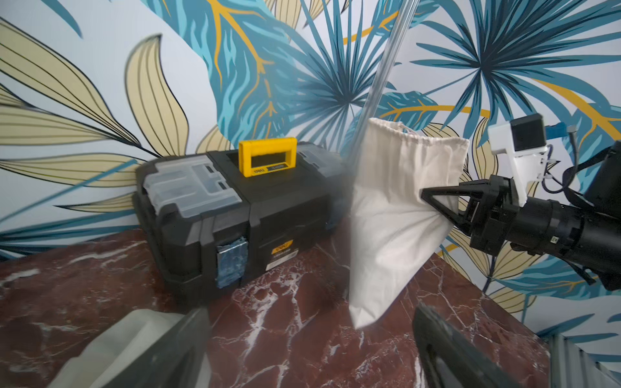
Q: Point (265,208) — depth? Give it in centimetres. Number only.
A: 34.6
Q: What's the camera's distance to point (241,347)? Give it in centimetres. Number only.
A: 34.5
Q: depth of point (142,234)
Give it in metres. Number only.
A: 0.445
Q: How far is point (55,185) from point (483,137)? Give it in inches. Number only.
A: 35.6
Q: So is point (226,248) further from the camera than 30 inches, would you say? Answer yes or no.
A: no
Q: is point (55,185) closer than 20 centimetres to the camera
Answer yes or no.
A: no
